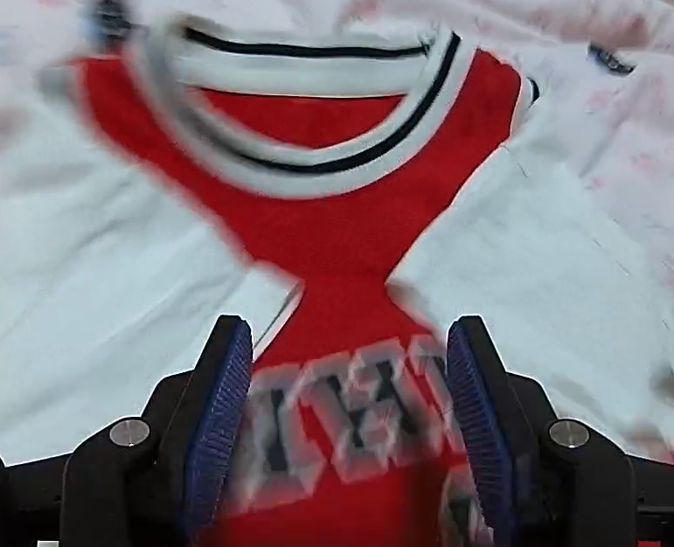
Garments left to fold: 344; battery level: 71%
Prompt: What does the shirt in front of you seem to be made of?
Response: Soft knitted fabric

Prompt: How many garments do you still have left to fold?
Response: I have 344 garments left to fold.

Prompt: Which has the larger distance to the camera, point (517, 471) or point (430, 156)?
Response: Point (430, 156)

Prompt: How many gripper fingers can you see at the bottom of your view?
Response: There are two gripper fingers.

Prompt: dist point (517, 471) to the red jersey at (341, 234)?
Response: 13.5 centimetres

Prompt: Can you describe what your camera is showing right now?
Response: A red and white shirt with blurry lettering on the front is spread out on a pale, pink-patterned cloth, with two dark gripper fingers in the foreground.

